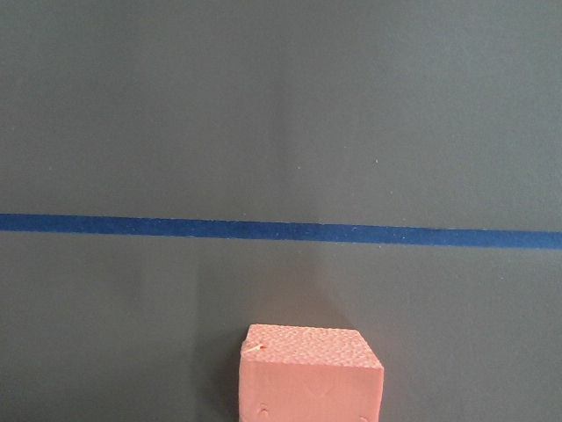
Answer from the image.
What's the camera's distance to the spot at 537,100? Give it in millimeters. Around 231 millimeters.
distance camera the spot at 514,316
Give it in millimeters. Approximately 227 millimeters.
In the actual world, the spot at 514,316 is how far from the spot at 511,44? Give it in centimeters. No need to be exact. About 15 centimeters apart.
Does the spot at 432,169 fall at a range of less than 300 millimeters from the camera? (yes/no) yes
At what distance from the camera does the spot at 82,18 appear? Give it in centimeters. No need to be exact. Looks like 23 centimeters.
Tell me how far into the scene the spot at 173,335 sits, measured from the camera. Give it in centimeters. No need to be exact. I'd say 23 centimeters.
